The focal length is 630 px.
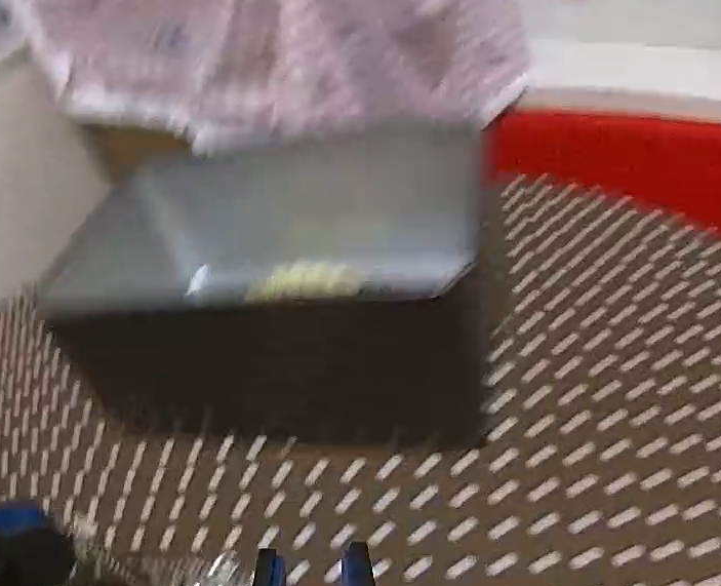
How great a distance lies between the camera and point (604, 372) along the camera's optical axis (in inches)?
8.18

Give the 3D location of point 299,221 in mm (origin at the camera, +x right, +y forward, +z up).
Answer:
(-25, 264, 30)

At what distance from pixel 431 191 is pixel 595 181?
103.6 cm

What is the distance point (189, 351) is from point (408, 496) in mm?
80

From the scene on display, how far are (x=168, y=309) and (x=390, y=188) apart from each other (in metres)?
0.105

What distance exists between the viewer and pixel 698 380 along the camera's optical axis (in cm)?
19.6

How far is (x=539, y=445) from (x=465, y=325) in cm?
5.8

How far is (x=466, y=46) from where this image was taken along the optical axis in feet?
3.544

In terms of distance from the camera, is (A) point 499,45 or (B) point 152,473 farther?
(A) point 499,45

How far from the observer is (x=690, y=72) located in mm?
1114

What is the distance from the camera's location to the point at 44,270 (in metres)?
0.897

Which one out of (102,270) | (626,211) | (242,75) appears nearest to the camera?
(102,270)

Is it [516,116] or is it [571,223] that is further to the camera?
[516,116]

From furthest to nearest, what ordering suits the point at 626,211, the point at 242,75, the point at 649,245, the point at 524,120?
the point at 524,120 > the point at 242,75 > the point at 626,211 > the point at 649,245

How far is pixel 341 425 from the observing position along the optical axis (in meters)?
0.197

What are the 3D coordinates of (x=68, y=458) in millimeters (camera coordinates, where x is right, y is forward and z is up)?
(-117, 229, -63)

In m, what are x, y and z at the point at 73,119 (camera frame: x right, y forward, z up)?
(-0.454, 0.937, 0.301)

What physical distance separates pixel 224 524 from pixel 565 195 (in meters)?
0.213

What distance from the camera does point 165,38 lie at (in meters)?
0.781

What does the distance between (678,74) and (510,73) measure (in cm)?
35.1

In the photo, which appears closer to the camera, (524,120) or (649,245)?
(649,245)

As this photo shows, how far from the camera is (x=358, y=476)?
196 mm

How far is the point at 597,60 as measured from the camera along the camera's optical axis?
1.203 metres
